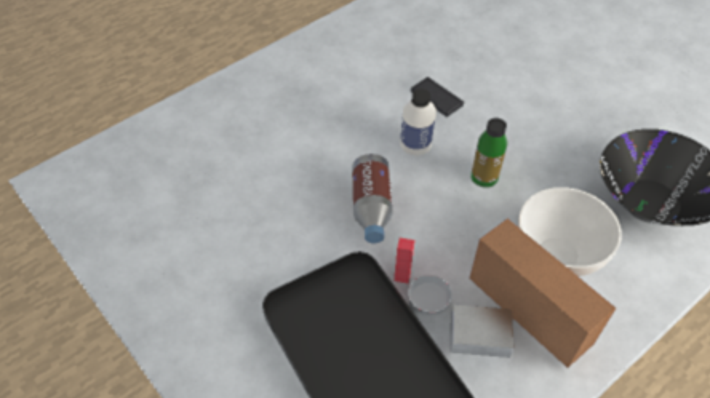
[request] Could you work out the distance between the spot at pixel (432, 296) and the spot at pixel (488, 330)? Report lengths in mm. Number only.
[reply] 101
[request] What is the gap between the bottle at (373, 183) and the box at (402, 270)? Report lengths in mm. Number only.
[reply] 43
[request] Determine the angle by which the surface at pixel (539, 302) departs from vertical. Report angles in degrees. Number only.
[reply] 1
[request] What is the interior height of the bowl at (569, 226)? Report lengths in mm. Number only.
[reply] 70
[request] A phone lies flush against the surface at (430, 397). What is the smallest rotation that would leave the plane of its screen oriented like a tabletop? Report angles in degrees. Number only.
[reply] 0
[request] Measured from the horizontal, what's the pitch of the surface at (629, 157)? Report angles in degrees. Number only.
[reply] 51
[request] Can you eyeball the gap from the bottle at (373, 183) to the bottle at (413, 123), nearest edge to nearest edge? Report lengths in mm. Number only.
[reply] 65
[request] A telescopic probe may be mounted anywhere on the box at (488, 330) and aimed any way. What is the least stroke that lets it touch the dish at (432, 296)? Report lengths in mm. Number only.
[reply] 8
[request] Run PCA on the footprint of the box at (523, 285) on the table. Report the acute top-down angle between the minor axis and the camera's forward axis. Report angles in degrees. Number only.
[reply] 50
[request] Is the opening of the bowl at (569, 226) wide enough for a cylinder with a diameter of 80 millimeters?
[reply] yes
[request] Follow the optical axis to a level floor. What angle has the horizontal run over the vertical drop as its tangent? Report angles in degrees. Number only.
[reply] 39
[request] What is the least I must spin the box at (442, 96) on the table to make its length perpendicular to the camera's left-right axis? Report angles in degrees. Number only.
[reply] 43
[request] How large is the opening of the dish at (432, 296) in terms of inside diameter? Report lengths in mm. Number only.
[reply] 60
